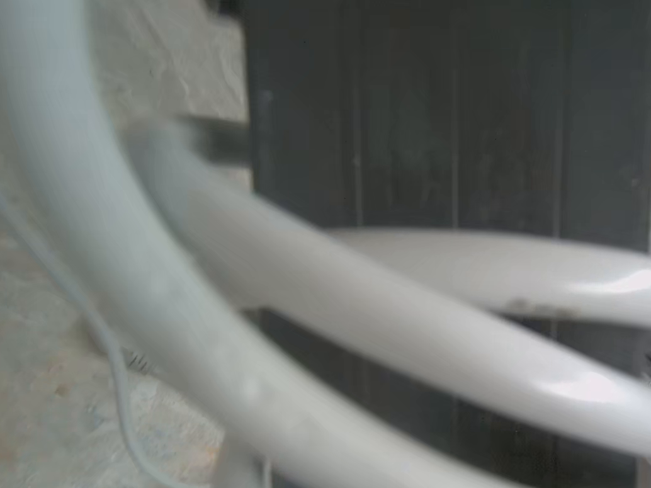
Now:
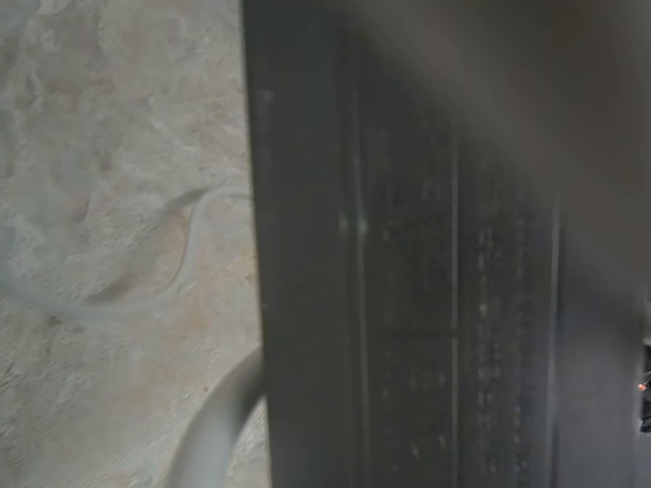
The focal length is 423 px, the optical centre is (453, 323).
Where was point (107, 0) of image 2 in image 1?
out of view
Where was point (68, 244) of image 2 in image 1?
out of view
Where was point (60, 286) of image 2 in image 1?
out of view
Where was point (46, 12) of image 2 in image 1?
out of view
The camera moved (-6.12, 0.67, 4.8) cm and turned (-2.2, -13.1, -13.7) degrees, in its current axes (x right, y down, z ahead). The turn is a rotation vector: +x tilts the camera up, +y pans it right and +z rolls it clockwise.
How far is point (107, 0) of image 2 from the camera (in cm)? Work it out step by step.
Match in image 1: out of view, so can't triangulate
Estimated depth ≈ 33.7 cm
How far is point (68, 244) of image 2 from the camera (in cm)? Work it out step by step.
Match in image 1: out of view, so can't triangulate
Estimated depth ≈ 27.6 cm
